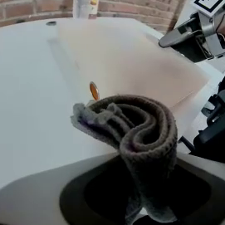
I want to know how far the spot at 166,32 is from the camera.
Approx. 38.3 in
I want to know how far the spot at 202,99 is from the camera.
Approx. 10.3 in
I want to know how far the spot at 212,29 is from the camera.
Approx. 6.7 in
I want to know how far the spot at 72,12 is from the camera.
Approx. 18.4 in
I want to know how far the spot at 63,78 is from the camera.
Approx. 9.6 in
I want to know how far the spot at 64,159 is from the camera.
Approx. 6.4 in
